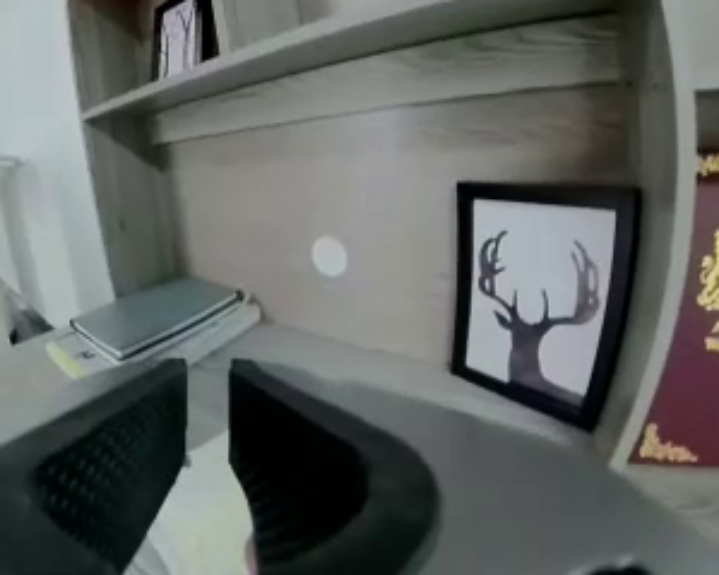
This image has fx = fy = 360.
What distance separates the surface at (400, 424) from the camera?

Approximately 13.8 in.

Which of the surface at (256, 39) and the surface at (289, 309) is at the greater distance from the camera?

The surface at (289, 309).

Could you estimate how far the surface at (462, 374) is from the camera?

Approximately 16.3 in.

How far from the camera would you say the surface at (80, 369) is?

Approximately 14.1 in.

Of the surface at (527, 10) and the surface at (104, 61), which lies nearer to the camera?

The surface at (527, 10).

